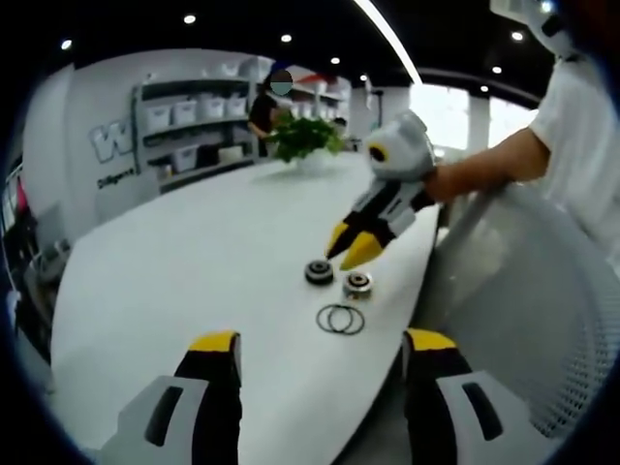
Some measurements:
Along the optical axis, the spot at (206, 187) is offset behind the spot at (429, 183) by 25.2 inches.
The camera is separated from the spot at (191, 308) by 9.6 inches.
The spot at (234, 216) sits 20.9 inches from the camera.
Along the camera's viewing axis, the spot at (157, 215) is 23.4 inches out.
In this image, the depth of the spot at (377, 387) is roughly 6.1 inches.
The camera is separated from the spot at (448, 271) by 11.0 inches.
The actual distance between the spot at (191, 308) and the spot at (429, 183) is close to 14.6 inches.
